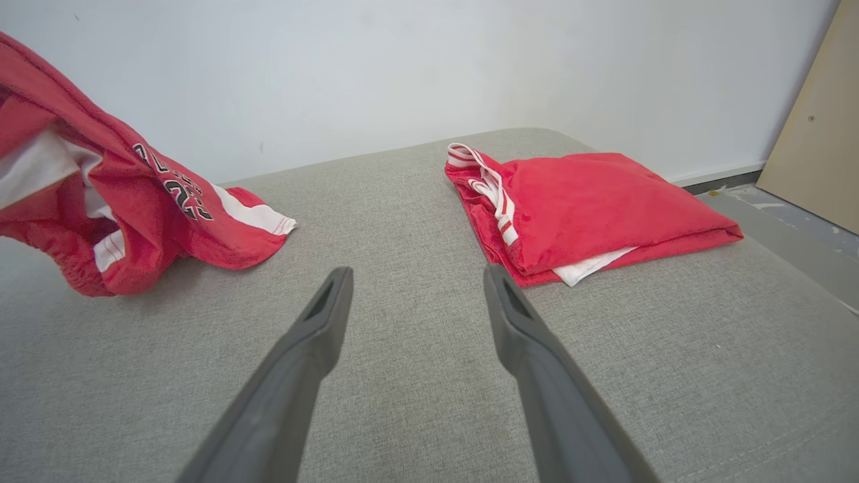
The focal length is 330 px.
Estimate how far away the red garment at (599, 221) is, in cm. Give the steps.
Actual span ≈ 21.8 cm
Opposite edges: (466, 213), (740, 230)
Span in pixels = √((740 − 466)² + (230 − 213)²) = 275 px
Depth = focal length × actual span ÷ span in pixels = 330 × 21.8 ÷ 275 = 26.2 cm
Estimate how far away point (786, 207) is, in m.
0.795
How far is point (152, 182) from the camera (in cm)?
23.1
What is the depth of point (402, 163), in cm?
41.9
